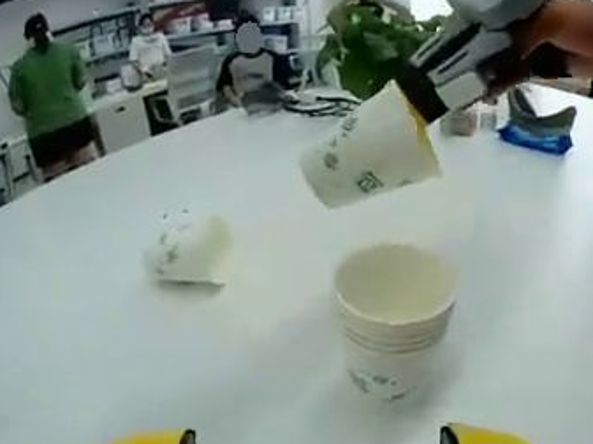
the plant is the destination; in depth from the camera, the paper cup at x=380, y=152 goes farther
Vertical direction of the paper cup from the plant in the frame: down
